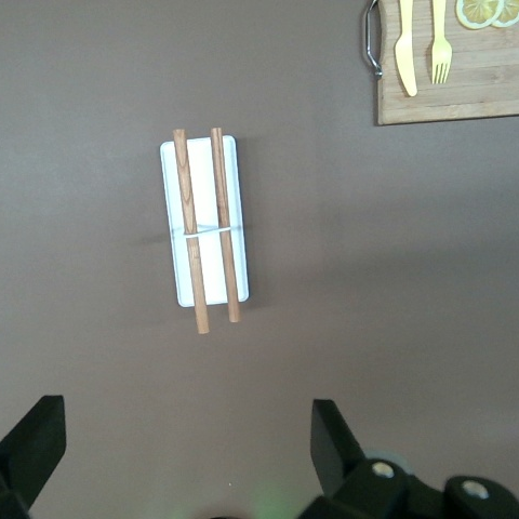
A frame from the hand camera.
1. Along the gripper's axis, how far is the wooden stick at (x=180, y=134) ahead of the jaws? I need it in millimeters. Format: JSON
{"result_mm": 322}
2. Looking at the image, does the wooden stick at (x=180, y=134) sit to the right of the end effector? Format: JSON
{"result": false}
